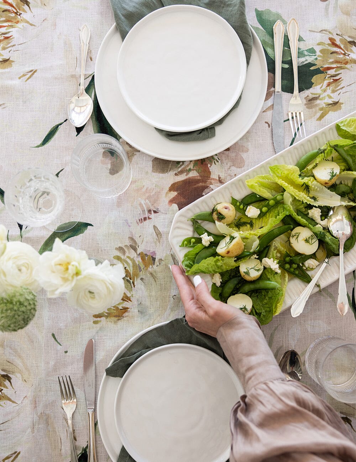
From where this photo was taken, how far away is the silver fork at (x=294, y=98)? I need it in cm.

Approximately 79 centimeters.

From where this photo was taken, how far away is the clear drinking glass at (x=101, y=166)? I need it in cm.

Approximately 77 centimeters.

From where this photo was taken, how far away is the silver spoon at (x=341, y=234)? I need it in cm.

Approximately 72 centimeters.

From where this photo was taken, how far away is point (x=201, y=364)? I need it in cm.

Approximately 73 centimeters.

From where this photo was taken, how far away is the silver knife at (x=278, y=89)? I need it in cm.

Approximately 79 centimeters.

